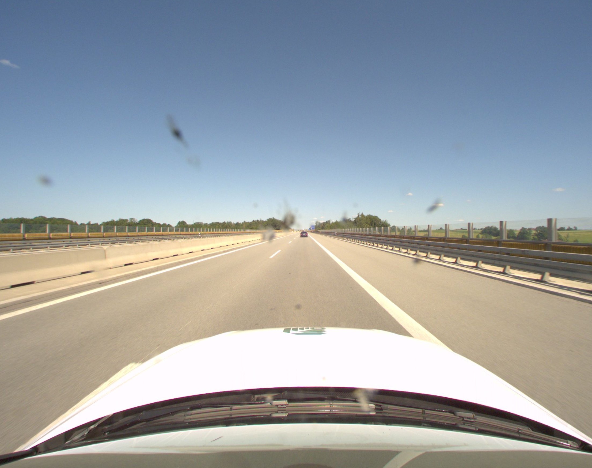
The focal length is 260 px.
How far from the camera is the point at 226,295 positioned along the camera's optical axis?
645cm

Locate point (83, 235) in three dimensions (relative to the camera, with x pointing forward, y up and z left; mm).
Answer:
(26597, -110, 21379)

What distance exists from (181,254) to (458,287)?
14.3 m

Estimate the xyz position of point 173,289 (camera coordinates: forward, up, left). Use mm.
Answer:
(7356, -1510, 3418)

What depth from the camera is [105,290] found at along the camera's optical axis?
7325 millimetres

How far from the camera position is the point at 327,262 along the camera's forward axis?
12.5 m

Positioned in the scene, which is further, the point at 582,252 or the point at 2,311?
the point at 582,252

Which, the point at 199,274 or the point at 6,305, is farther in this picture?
the point at 199,274

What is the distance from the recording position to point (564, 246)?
7560 millimetres

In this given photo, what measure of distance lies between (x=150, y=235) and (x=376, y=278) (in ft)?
124

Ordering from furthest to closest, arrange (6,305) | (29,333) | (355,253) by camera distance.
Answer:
(355,253), (6,305), (29,333)

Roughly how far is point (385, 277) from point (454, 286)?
192cm

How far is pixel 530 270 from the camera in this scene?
8.46 m

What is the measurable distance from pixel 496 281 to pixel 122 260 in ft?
43.8

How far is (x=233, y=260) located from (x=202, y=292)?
7334mm

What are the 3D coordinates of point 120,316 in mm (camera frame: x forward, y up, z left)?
(5003, -1536, 3301)

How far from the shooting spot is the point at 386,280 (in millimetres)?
7823

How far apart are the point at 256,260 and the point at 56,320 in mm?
9274

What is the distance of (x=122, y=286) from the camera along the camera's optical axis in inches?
313

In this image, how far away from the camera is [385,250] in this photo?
1836cm

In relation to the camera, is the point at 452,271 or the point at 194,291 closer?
the point at 194,291

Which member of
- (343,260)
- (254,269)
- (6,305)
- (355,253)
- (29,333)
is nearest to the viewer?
(29,333)

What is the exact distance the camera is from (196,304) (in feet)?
18.5
